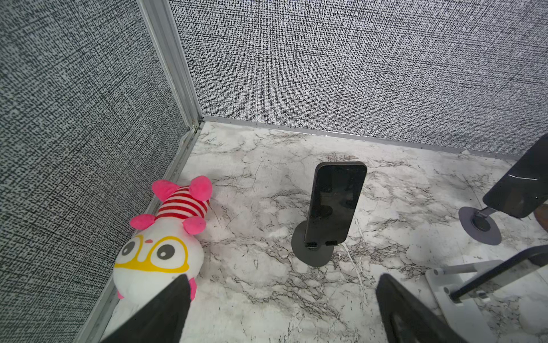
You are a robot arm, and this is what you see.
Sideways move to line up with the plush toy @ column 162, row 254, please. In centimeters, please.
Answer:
It comes to 16.9 centimeters left.
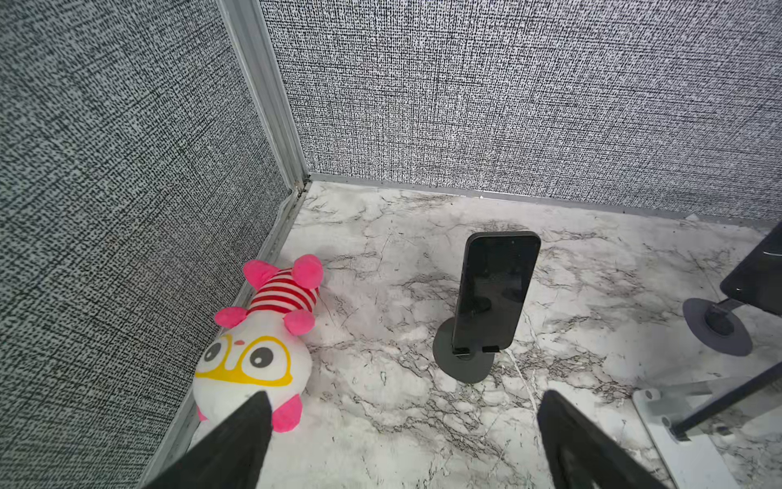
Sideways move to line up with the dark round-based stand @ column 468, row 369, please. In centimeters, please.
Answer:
It comes to 9.1 centimeters right.
